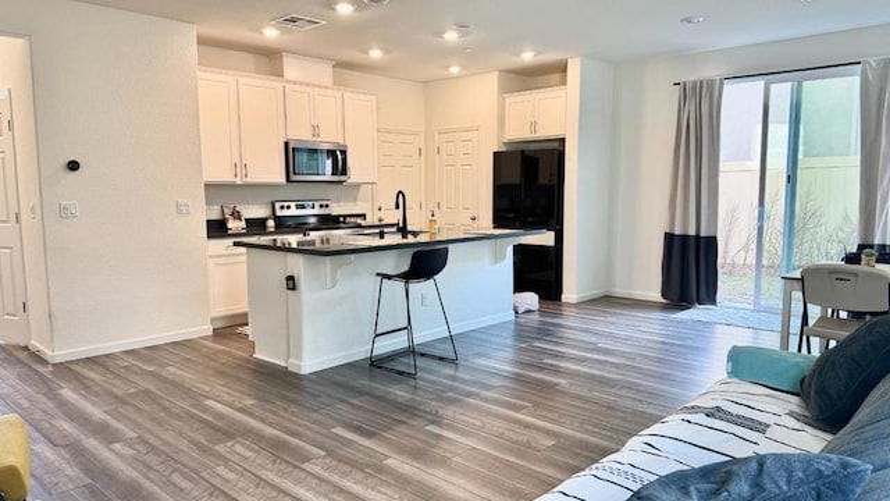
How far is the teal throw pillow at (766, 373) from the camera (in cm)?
248.0
